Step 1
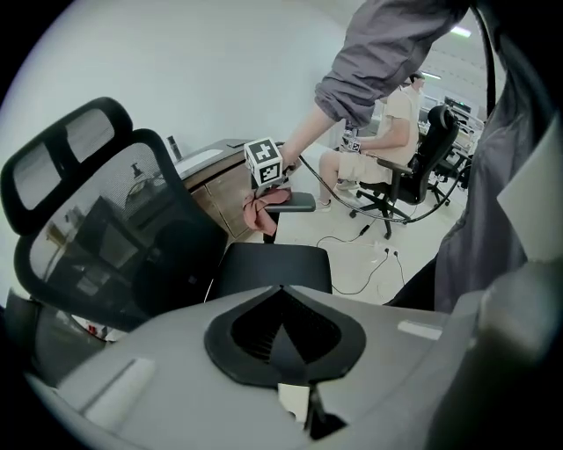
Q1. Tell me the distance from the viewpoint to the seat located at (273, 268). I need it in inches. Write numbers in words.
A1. Nineteen inches

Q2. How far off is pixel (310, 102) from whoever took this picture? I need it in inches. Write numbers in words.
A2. Forty-nine inches

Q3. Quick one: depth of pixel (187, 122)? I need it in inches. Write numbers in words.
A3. Twenty-seven inches

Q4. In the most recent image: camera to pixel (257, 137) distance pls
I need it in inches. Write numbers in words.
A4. Forty-three inches

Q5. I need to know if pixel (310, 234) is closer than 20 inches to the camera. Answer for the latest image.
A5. Nope

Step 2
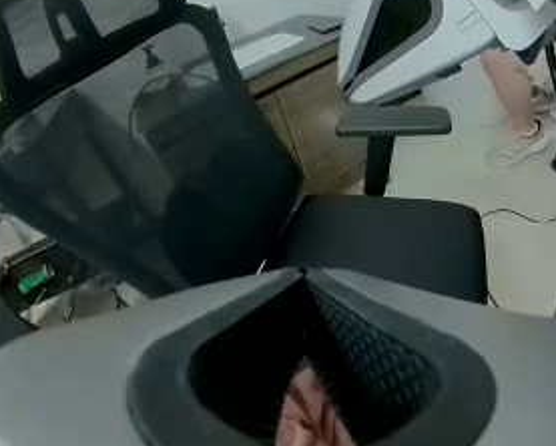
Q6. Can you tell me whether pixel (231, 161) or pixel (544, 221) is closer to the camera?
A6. Pixel (231, 161)

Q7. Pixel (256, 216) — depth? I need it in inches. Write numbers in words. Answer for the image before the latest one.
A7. Seventeen inches

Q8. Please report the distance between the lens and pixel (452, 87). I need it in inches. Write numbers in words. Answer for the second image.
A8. Fifty-one inches

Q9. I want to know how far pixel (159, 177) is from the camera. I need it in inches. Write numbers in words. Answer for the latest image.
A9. Nineteen inches

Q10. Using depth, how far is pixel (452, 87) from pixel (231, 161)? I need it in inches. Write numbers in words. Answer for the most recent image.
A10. Fifty-three inches

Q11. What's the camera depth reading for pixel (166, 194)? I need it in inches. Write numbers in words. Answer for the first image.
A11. Twelve inches

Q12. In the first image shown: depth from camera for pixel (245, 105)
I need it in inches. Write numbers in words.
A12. Thirty-four inches

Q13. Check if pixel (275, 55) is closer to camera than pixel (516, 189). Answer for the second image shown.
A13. Yep

